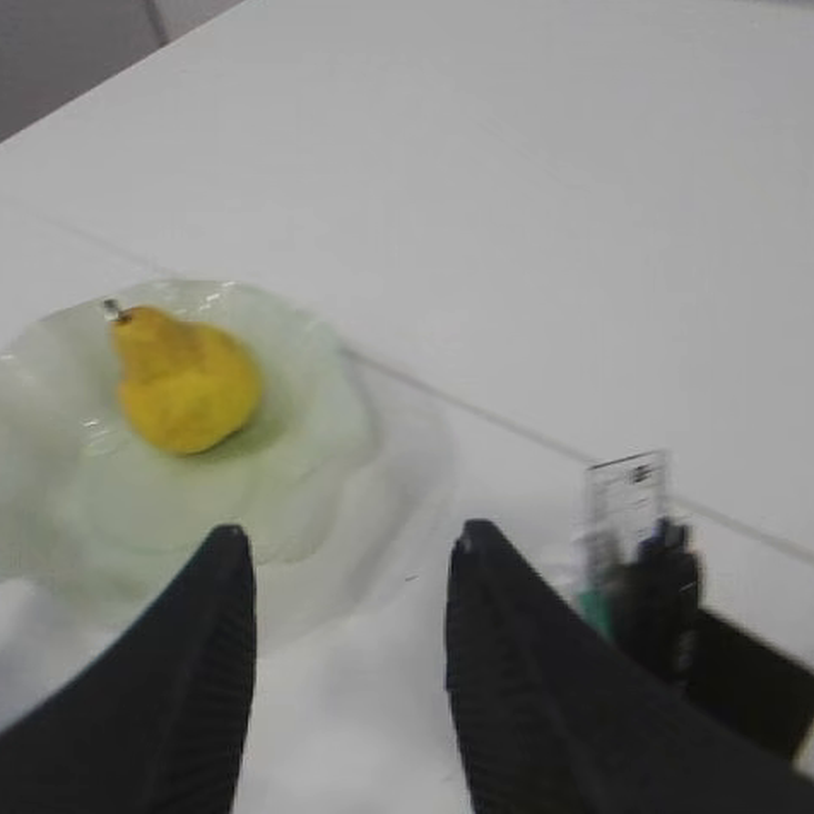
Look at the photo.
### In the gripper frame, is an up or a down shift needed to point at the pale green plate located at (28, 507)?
In the tool frame, the vertical direction toward the pale green plate located at (28, 507) is down.

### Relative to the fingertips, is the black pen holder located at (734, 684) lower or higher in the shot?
In the shot, the black pen holder located at (734, 684) appears lower than the fingertips.

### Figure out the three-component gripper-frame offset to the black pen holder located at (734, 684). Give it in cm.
Roughly 11.0 cm right, 10.5 cm down and 7.7 cm forward.

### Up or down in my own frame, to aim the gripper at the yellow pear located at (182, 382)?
In the end effector's frame, pointing straight at the yellow pear located at (182, 382) requires the gripper to move down.

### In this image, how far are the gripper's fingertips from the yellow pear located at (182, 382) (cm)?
The fingertips are 31.4 cm from the yellow pear located at (182, 382).

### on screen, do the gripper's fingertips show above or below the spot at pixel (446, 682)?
In the photo, the gripper's fingertips are above the spot at pixel (446, 682).

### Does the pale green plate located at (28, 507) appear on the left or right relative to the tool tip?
Going by the photo, left.

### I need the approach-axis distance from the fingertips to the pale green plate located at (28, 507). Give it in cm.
Looks like 27.4 cm.

